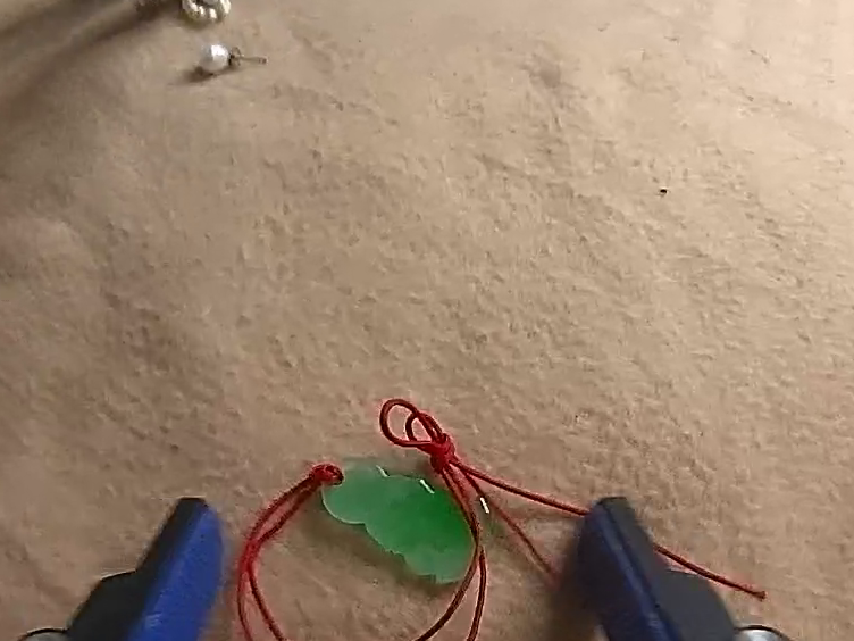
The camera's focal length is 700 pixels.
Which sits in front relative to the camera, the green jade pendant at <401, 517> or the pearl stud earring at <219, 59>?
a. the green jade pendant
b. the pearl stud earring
a
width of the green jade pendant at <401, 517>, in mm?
15 mm
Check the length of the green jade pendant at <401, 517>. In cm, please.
2.7 cm
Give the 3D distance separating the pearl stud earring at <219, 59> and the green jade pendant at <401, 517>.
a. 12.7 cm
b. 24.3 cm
a
